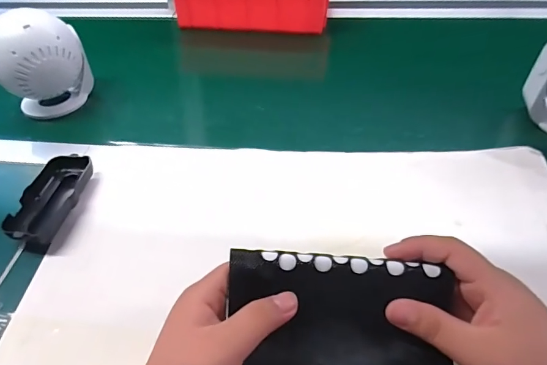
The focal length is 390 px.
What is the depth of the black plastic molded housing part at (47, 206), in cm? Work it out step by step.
Opposite edges: (77, 155), (20, 240)
True size ≈ 10.8 cm
Size in pixels = sqrt((77 - 20)^2 + (240 - 155)^2) = 102 px
Distance from the camera = focal length * true size / size in pixels = 390 * 10.8 / 102 = 41.3 cm
